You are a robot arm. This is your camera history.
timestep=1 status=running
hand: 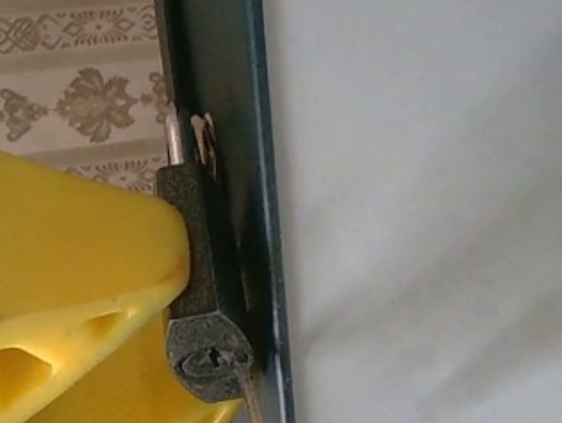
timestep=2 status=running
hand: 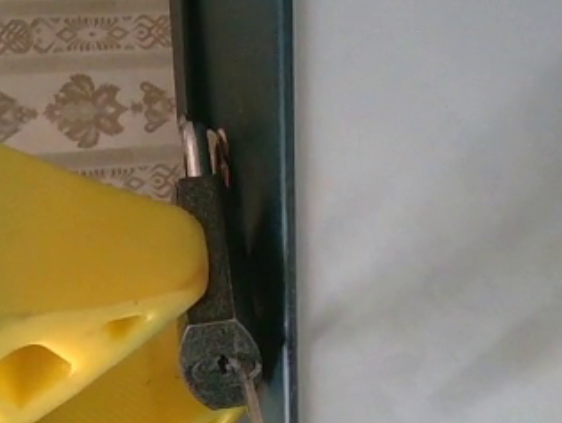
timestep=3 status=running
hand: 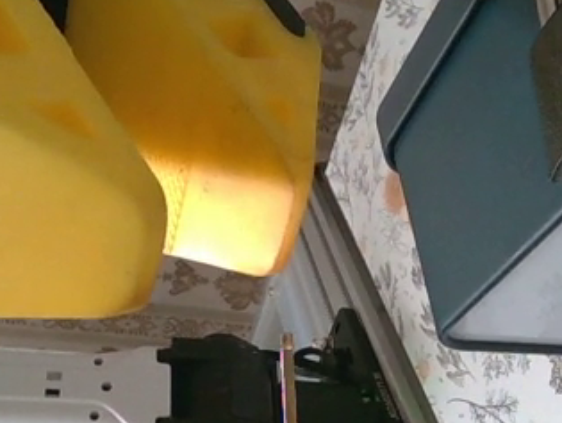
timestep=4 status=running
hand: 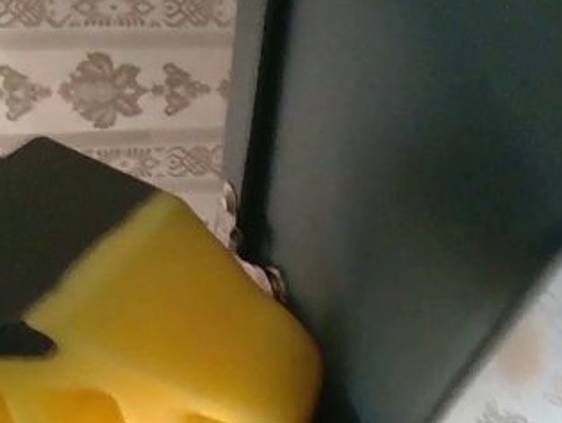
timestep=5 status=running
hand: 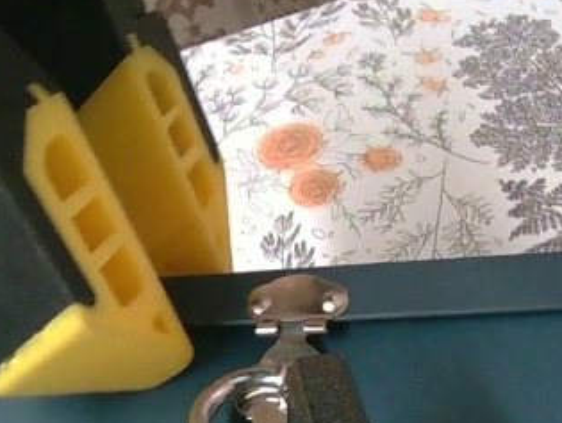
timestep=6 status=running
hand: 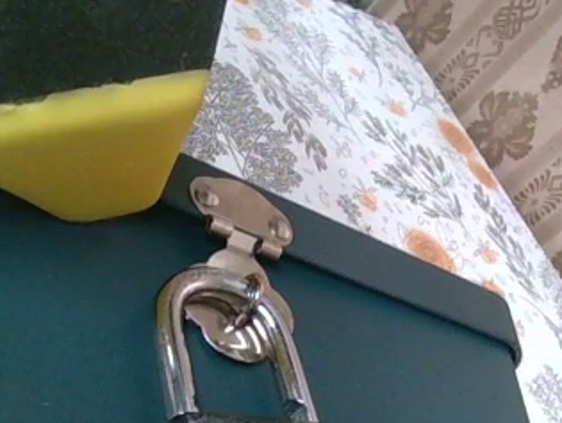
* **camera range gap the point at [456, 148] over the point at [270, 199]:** 43 centimeters
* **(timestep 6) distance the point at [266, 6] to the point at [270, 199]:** 42 centimeters
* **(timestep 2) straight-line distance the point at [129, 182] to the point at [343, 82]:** 59 centimeters
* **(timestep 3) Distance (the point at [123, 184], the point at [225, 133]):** 3 centimeters
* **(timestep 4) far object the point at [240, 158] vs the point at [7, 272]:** The point at [240, 158]
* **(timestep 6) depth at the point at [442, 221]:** 47 centimeters
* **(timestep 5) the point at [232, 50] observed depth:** 50 centimeters
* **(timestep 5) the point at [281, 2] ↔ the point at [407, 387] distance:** 50 centimeters
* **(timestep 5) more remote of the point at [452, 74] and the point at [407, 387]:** The point at [452, 74]
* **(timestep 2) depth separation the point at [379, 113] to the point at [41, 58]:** 56 centimeters
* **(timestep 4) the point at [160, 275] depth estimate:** 9 centimeters
